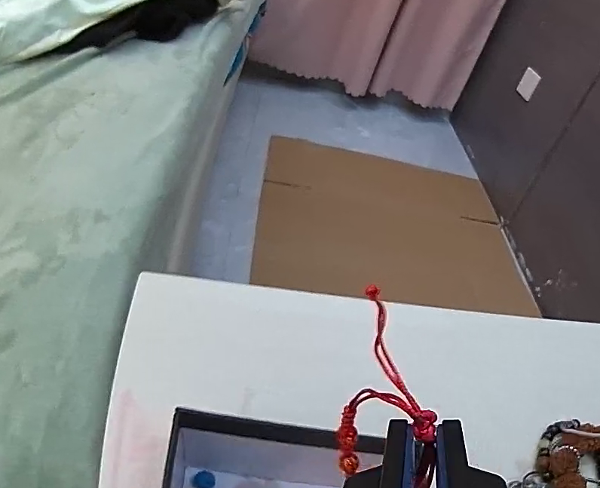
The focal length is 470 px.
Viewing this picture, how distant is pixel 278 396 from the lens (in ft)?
0.800

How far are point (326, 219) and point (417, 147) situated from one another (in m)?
0.569

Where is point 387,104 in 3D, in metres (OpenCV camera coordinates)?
(0.309, -0.539, 1.707)

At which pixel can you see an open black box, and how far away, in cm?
[168,482], 14.9 cm

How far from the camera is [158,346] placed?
0.826 ft

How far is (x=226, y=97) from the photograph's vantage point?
0.973 meters

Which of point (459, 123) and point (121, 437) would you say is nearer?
point (121, 437)

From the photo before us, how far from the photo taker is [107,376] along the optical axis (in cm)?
24.1

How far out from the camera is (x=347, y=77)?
1556 millimetres

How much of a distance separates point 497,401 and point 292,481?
0.146 m

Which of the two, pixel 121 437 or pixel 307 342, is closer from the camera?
pixel 121 437

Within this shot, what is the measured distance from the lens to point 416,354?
0.929 feet

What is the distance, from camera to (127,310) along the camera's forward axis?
28.5cm

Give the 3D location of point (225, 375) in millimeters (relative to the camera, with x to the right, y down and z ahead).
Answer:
(-43, 70, 247)

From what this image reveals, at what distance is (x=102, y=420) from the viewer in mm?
220

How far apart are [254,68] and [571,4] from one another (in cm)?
112.2

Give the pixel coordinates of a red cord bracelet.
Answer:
(381, 392)

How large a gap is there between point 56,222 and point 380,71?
4.665 feet

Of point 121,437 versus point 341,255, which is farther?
point 341,255
